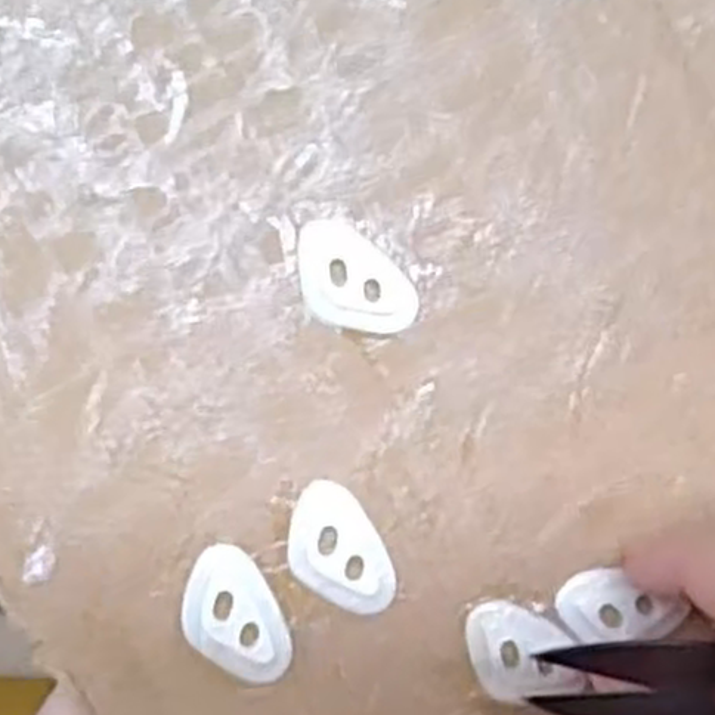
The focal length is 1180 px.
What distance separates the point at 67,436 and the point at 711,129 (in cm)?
14.0

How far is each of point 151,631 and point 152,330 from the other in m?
0.06

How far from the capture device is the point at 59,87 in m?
0.22

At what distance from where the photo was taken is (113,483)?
0.22 meters

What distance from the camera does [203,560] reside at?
217 mm

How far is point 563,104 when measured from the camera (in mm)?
233

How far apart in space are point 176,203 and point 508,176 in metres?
0.06

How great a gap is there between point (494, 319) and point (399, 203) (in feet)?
0.10

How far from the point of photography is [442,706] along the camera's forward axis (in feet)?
0.74

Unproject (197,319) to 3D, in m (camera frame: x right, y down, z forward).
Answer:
(-0.030, -0.007, 0.219)

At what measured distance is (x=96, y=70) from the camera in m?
0.22

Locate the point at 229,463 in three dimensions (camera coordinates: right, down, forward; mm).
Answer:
(-24, 20, 220)

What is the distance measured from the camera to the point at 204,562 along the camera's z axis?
0.22 m

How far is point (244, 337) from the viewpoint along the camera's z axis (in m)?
0.22

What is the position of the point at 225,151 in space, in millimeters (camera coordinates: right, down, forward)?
(-25, -39, 222)

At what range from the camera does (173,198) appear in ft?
0.72

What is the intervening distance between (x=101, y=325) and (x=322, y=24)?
0.234 feet
